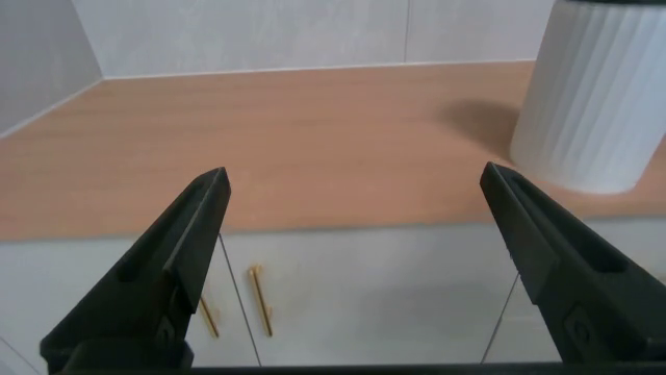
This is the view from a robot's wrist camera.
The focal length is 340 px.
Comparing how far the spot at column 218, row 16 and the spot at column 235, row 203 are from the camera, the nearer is the spot at column 235, row 203.
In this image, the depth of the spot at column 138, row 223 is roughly 36.1 cm.
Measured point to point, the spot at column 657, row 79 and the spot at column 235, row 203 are 42.9 cm apart.
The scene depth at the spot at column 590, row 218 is 36.4 cm.
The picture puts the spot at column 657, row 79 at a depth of 30.3 cm.
